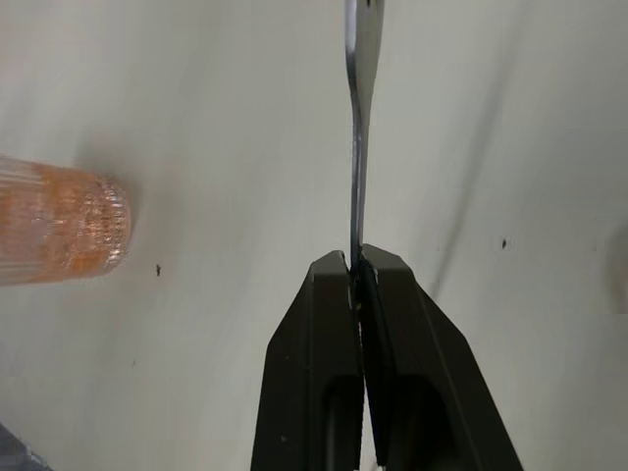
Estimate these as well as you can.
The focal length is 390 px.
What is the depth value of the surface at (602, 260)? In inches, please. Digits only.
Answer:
5.4
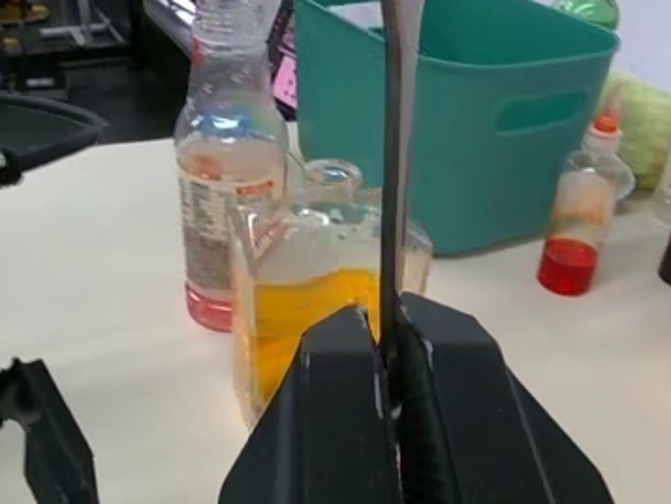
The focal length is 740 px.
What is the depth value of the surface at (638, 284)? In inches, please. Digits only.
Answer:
21.1
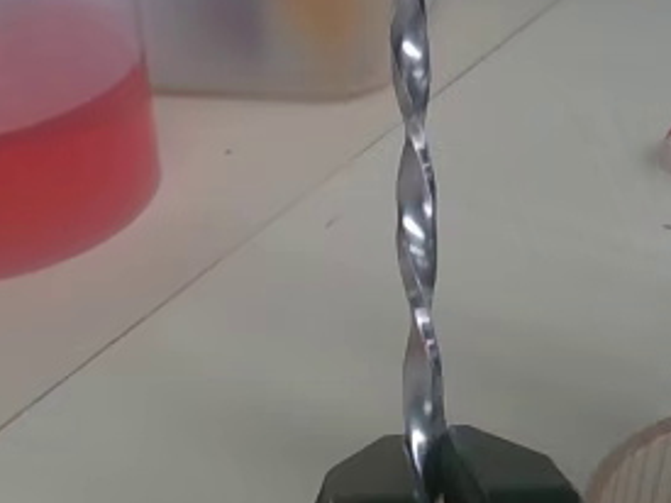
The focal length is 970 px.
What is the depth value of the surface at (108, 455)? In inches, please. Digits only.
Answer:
12.5
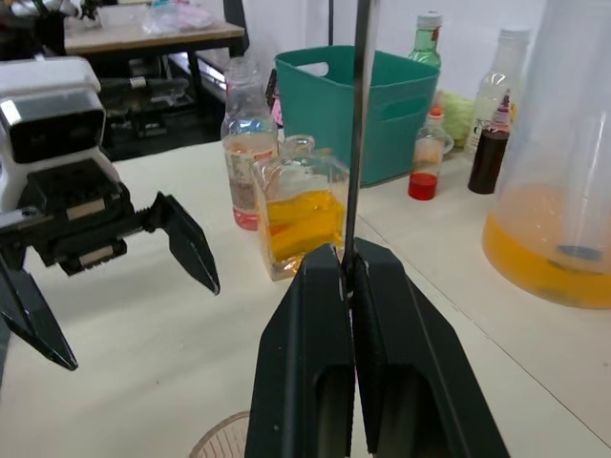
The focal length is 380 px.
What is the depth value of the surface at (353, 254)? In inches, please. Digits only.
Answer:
3.2
